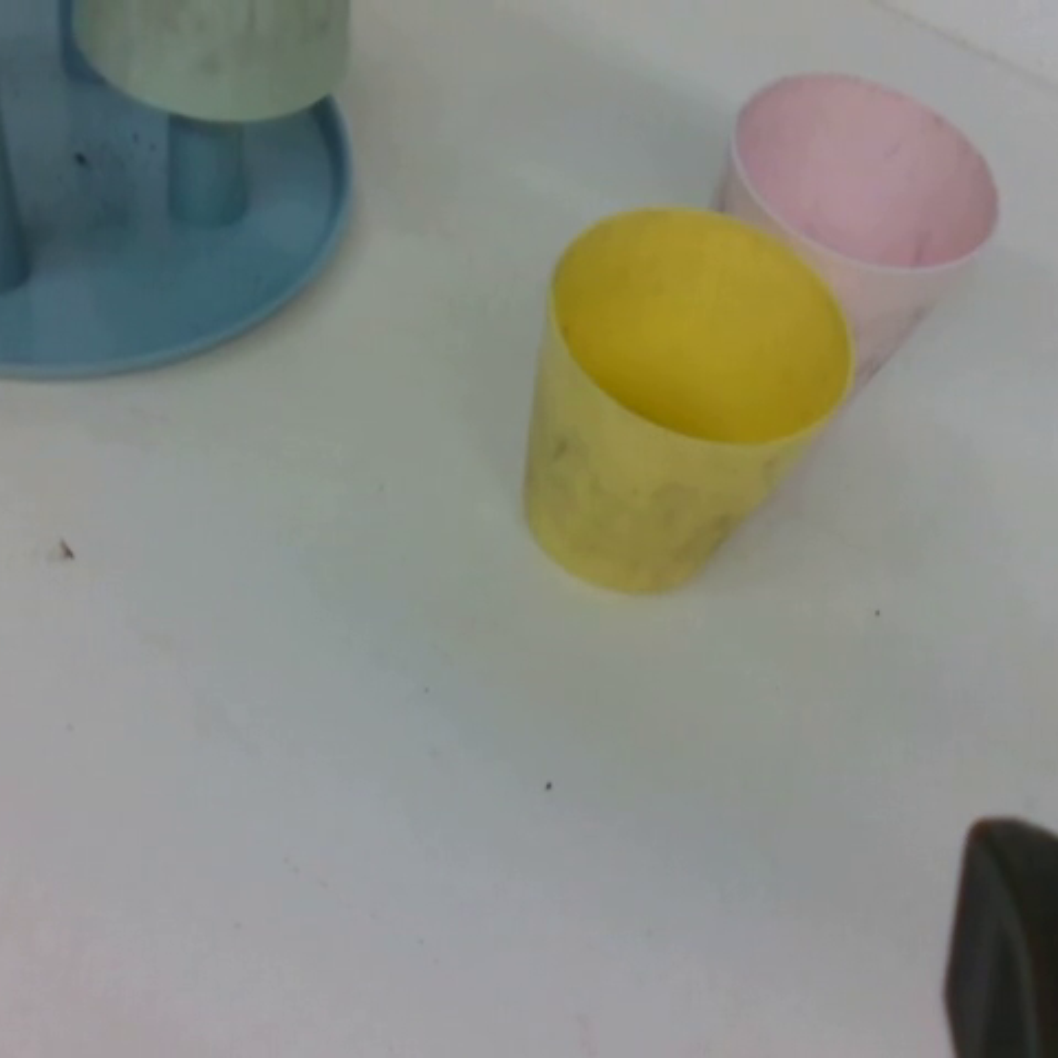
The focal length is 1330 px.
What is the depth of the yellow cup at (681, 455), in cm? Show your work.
True span ~ 10.0 cm
Endpoints: (661, 589), (719, 215)
Span in pixels = sqrt((719 - 661)**2 + (589 - 215)**2) = 378 px
Distance = focal length * true span / span in pixels = 1330 * 10.0 / 378 = 35.2 cm
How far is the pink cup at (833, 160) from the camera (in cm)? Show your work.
True span ~ 7.6 cm
Endpoints: (776, 85), (940, 298)
Span in pixels = sqrt((940 - 776)**2 + (298 - 85)**2) = 269 px
Distance = focal length * true span / span in pixels = 1330 * 7.6 / 269 = 37.6 cm
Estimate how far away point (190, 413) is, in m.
0.38
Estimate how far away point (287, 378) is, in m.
0.39
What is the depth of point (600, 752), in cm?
34.5
